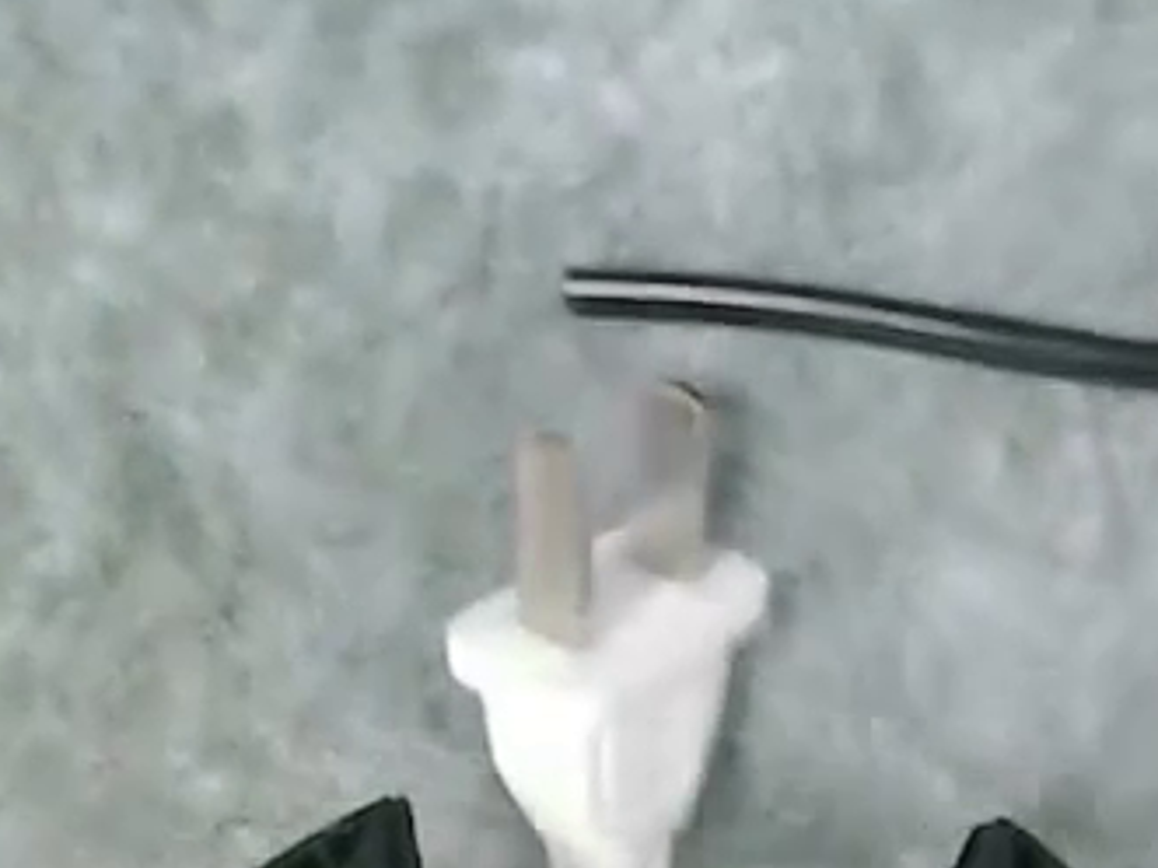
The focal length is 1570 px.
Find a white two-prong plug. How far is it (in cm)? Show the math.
Position in the image: (606, 691)
Opposite edges: (447, 645), (719, 723)
Apparent size = √((719 - 447)² + (723 - 645)²) = 283 px
Real size ≈ 2.4 cm
Depth = focal length × real size / apparent size = 1570 × 2.4 / 283 = 13.3 cm
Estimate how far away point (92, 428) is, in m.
0.127
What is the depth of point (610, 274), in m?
0.118
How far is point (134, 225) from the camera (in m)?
0.119
